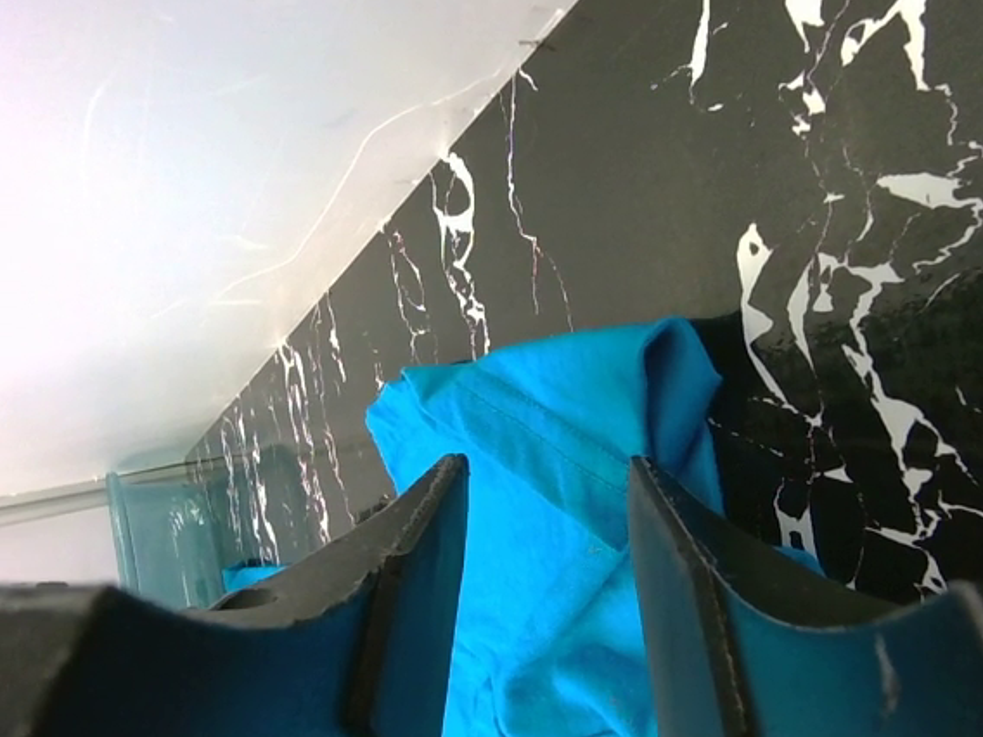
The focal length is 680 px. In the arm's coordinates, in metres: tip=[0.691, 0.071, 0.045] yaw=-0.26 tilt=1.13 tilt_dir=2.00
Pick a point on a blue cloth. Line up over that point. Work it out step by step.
Blue cloth: pixel (549, 701)
Spot straight below the gripper: (589, 461)
Offset right in the image ≈ -0.019 m
Offset up in the image ≈ -0.068 m
Image right, in the arm's axes = (cos(yaw), sin(yaw)) = (cos(-0.26), sin(-0.26)) = (0.966, -0.257)
Image up, in the arm's axes = (-sin(yaw), cos(yaw)) = (0.257, 0.966)
Move = offset right × image right + offset up × image up = -0.019 × (0.966, -0.257) + (-0.068) × (0.257, 0.966) = (-0.036, -0.061) m
Target = tip + move = (0.691, 0.071) + (-0.036, -0.061) = (0.655, 0.010) m
Length of the move = √((-0.036)² + (-0.061)²) = 0.071 m
Lined up to begin with (within 0.02 m)? 0.071 ≥ 0.02, so no
